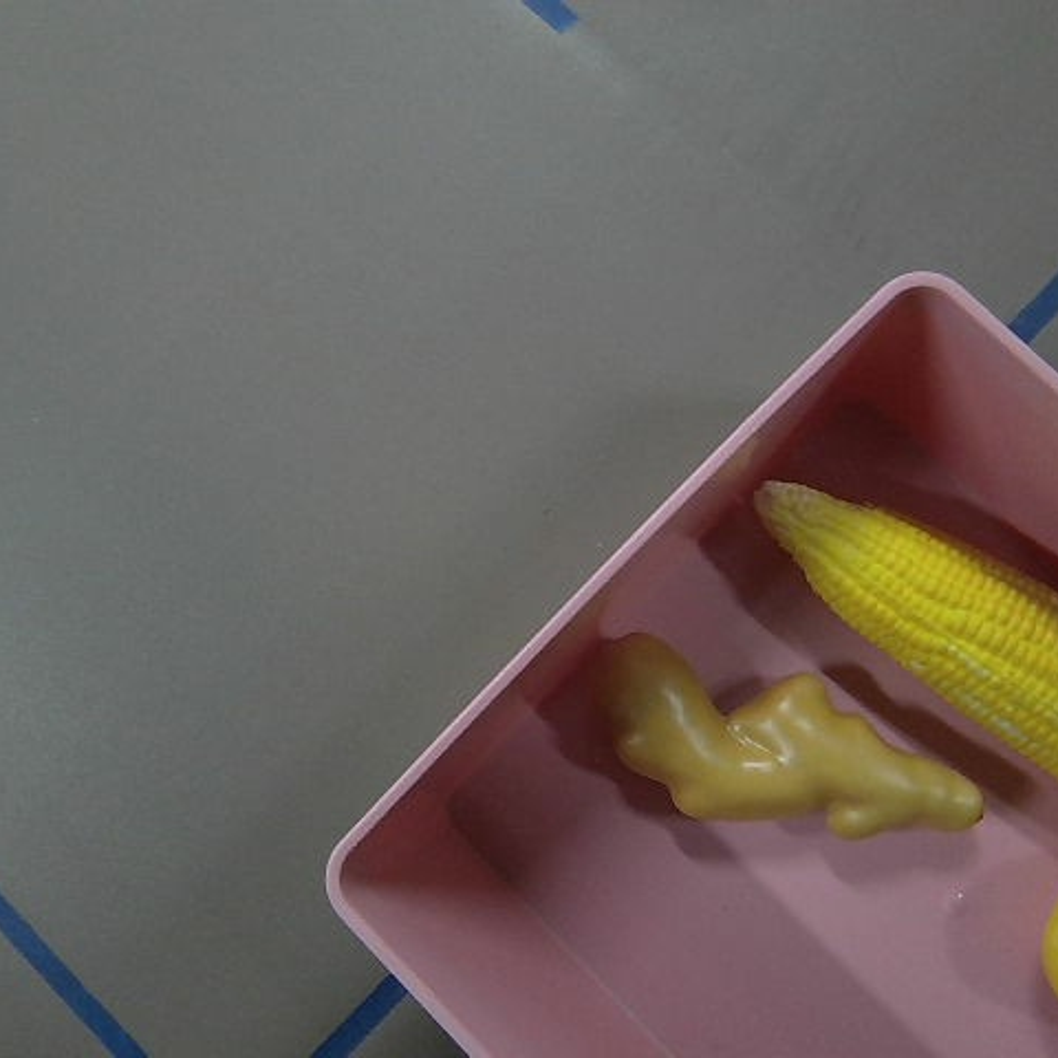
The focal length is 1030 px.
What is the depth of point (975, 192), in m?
0.38
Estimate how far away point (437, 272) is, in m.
0.40
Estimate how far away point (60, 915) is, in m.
0.39
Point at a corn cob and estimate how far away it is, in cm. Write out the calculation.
Position in the image: (1015, 664)
Edge pixels: (971, 716), (1048, 588)
Span in pixels = sqrt((1048 - 971)**2 + (716 - 588)**2) = 149 px
True span ~ 4.8 cm
Distance from the camera = focal length * true span / span in pixels = 1030 * 4.8 / 149 = 33.2 cm
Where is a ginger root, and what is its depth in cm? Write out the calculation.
Position in the image: (785, 763)
Edge pixels: (606, 711), (983, 803)
Span in pixels = sqrt((983 - 606)**2 + (803 - 711)**2) = 388 px
True span ~ 12.6 cm
Distance from the camera = focal length * true span / span in pixels = 1030 * 12.6 / 388 = 33.4 cm
